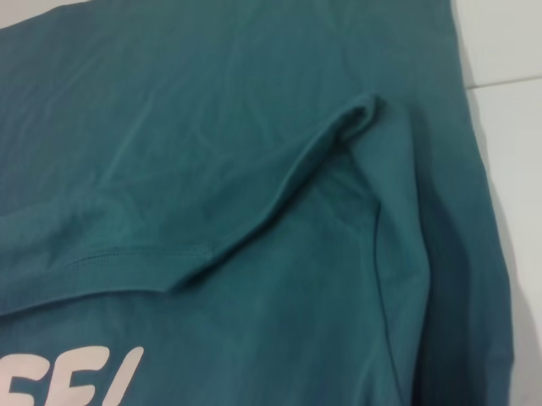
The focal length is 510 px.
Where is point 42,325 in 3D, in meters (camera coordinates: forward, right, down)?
(0.305, -0.137, 0.071)

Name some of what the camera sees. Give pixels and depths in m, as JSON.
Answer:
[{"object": "lettering", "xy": [61, 373], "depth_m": 0.281}, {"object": "folded hem", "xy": [161, 272], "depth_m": 0.298}]

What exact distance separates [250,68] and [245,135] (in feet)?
0.217

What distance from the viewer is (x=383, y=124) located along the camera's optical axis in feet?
1.006

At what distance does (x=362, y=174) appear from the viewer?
291 mm

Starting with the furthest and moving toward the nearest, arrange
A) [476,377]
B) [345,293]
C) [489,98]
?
[489,98]
[345,293]
[476,377]

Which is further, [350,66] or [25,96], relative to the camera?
[25,96]

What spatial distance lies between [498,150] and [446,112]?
3.9 centimetres

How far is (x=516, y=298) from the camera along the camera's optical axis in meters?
0.232

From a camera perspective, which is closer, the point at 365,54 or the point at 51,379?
the point at 51,379

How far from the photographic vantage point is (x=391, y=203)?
0.275 m

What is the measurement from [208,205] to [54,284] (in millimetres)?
107

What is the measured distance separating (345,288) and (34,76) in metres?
0.363

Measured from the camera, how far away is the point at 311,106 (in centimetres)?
33.6

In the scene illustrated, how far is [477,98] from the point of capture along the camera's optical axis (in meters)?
0.300

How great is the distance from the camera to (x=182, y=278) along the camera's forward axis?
0.291 m

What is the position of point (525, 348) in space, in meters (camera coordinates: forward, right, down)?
(0.220, 0.106, 0.061)

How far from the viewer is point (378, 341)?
236 mm
